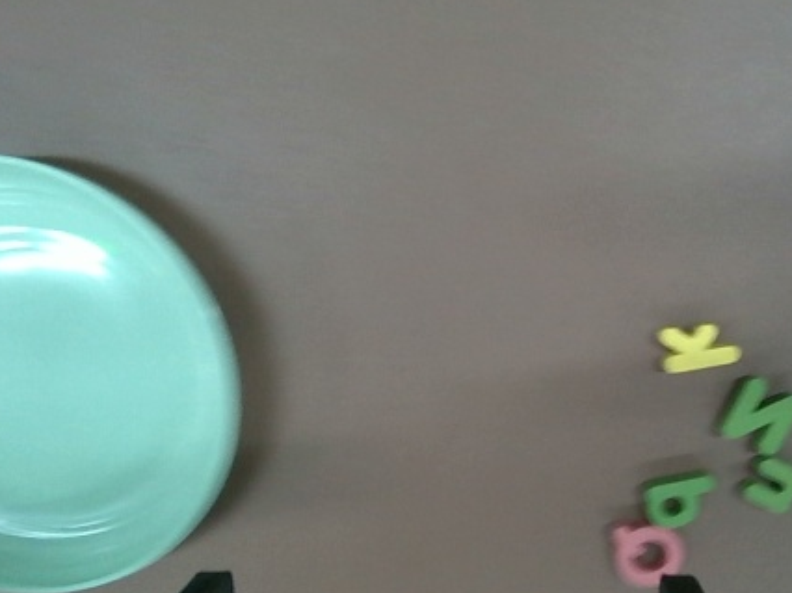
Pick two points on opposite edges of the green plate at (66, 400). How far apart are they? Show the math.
Physical size: about 19.2 cm
Edge pixels: (65, 173), (65, 590)
Size in pixels = 590 - 173 = 417 px
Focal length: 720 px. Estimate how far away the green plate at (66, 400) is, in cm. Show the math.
Depth = focal length * physical size / size in pixels = 720 * 19.2 / 417 = 33.2 cm
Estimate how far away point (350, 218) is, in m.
0.326
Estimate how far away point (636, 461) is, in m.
0.355
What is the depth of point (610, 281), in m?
0.335
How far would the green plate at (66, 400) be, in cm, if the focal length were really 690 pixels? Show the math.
Depth = focal length * physical size / size in pixels = 690 * 19.2 / 417 = 31.8 cm
